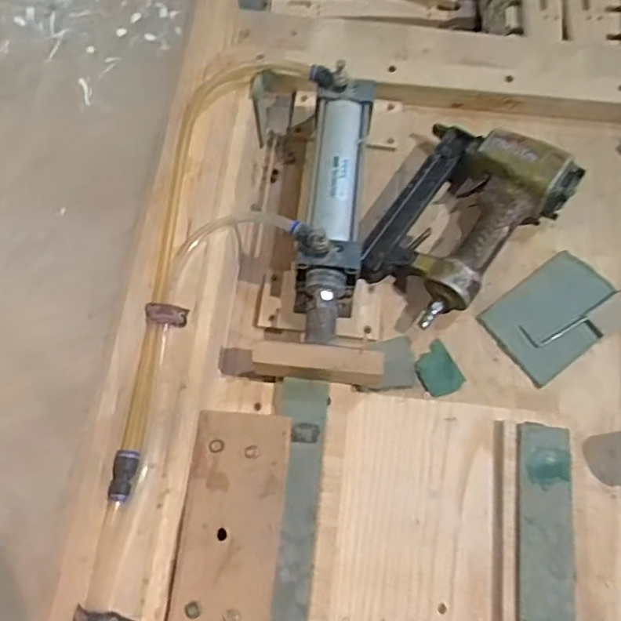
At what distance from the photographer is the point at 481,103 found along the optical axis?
2.201 feet

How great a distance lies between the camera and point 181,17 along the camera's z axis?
0.543 metres

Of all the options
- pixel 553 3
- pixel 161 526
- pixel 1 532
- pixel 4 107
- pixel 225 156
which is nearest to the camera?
pixel 1 532

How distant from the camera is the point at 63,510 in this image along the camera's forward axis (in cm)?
40.2

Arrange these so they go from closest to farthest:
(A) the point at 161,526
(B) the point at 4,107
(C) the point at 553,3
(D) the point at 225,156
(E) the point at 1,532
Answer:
(E) the point at 1,532 → (A) the point at 161,526 → (B) the point at 4,107 → (D) the point at 225,156 → (C) the point at 553,3

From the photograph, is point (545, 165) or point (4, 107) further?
point (545, 165)

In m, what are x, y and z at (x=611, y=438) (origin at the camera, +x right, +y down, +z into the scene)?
(0.287, 0.122, 0.564)

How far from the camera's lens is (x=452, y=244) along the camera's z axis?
628 millimetres

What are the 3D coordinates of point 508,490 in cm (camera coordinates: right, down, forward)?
(17.8, 16.1, 53.1)

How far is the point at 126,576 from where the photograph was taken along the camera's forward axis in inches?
17.71

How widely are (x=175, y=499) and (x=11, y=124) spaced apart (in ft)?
1.131

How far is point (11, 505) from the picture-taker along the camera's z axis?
15.62 inches

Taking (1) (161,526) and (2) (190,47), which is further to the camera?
(2) (190,47)

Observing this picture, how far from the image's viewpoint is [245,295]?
2.021 ft

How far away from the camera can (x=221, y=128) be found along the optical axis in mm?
586

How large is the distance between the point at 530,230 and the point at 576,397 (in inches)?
7.38

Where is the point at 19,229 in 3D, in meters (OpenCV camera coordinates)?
(-0.232, -0.065, 0.472)

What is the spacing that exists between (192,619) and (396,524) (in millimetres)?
189

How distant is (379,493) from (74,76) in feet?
1.507

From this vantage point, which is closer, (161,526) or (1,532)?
(1,532)

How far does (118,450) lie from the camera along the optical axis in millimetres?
466

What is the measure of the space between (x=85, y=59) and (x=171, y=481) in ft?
1.231

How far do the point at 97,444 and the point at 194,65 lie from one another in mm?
367
